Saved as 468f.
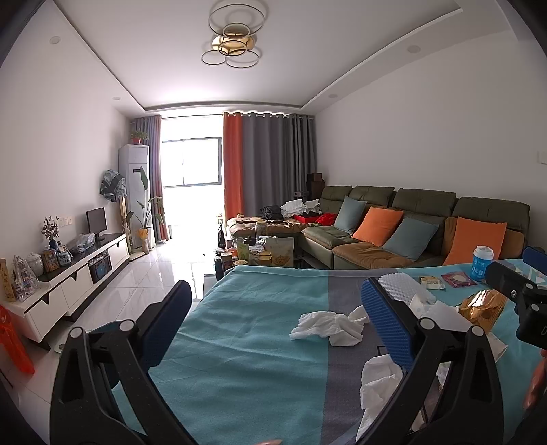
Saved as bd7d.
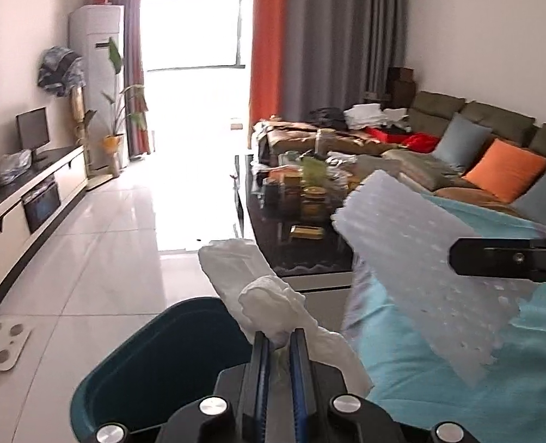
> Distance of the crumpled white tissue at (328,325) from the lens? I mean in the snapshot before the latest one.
~253 millimeters
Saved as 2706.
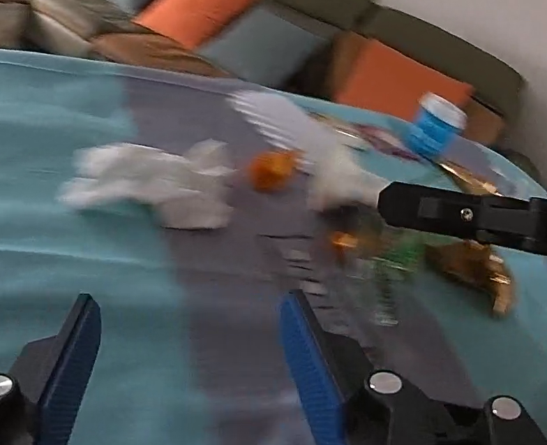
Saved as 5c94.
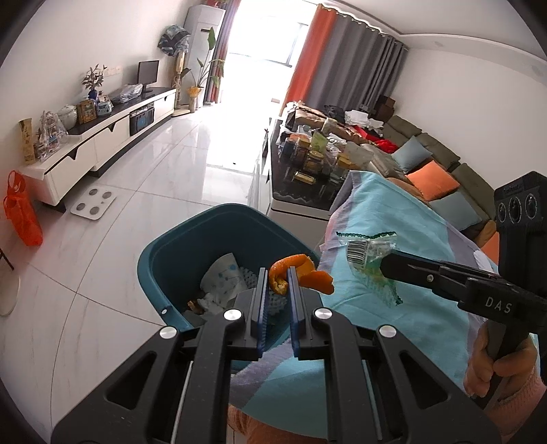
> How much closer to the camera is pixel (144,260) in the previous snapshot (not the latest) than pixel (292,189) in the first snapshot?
3593 millimeters
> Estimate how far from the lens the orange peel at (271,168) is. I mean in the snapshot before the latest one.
~299 millimeters
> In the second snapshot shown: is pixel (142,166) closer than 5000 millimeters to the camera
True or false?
true
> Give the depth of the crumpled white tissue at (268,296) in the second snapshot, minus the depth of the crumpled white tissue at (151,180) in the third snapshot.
-97 millimeters
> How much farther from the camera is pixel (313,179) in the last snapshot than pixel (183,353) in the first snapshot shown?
768 millimeters
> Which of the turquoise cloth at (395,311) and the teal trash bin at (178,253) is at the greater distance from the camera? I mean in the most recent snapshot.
the teal trash bin
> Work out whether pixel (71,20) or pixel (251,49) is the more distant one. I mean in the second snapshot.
pixel (251,49)
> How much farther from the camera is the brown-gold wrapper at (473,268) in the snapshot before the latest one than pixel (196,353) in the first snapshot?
89 millimeters
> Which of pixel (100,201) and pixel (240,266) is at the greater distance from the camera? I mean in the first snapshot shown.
pixel (100,201)
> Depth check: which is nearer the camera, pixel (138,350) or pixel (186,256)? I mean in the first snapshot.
pixel (138,350)
